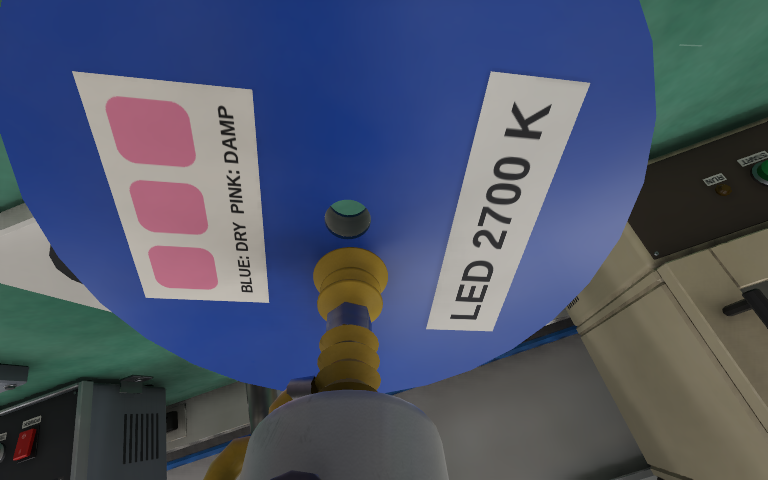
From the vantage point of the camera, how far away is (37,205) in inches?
4.06

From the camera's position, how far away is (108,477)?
0.482 meters

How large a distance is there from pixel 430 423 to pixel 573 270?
0.276 ft

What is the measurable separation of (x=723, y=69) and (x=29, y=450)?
845 mm

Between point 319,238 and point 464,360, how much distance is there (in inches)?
3.23

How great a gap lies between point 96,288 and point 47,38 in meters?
0.074

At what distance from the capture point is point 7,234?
217mm

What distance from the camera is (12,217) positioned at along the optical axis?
0.218m

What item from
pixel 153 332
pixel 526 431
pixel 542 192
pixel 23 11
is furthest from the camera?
pixel 526 431

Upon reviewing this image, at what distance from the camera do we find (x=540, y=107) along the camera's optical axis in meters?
0.096

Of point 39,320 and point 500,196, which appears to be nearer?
point 500,196

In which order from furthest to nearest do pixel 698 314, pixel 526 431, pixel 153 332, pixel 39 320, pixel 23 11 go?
pixel 526 431 > pixel 39 320 > pixel 698 314 > pixel 153 332 > pixel 23 11

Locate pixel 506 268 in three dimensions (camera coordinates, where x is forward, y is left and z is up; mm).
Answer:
(125, -41, -10)

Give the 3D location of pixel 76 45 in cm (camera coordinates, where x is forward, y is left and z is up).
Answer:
(8.2, 6.8, 4.3)

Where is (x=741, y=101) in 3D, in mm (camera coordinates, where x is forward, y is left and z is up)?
(360, -347, 134)

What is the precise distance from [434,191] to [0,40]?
0.106 metres

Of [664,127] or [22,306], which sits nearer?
[22,306]

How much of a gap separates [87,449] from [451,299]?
1.882ft

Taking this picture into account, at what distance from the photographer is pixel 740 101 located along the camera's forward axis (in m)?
0.360

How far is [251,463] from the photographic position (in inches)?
2.51

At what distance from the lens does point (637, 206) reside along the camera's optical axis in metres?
0.380

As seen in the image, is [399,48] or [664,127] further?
[664,127]

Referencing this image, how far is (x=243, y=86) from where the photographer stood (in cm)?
8.9
